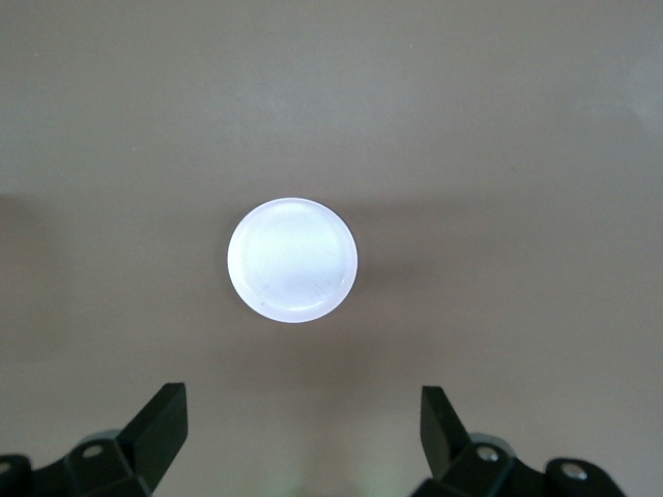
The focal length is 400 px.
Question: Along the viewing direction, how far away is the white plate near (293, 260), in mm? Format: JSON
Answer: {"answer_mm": 585}

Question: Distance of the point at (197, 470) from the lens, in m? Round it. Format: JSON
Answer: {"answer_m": 0.67}

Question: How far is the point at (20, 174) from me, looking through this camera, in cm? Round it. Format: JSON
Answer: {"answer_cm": 55}

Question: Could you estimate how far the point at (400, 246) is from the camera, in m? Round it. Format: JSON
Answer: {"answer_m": 0.59}

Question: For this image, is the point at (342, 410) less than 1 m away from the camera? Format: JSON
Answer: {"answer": true}

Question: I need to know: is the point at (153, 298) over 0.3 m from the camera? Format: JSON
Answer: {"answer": true}

